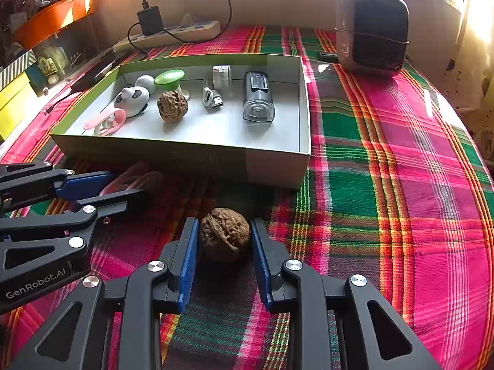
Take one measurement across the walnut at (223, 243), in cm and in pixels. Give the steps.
Physical size ≈ 2.8 cm
Opposite edges: (222, 262), (227, 209)
Size in pixels = sqrt((227 - 222)^2 + (262 - 209)^2) = 53 px
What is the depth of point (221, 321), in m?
0.096
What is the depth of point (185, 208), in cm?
14.4
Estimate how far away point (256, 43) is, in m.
0.339
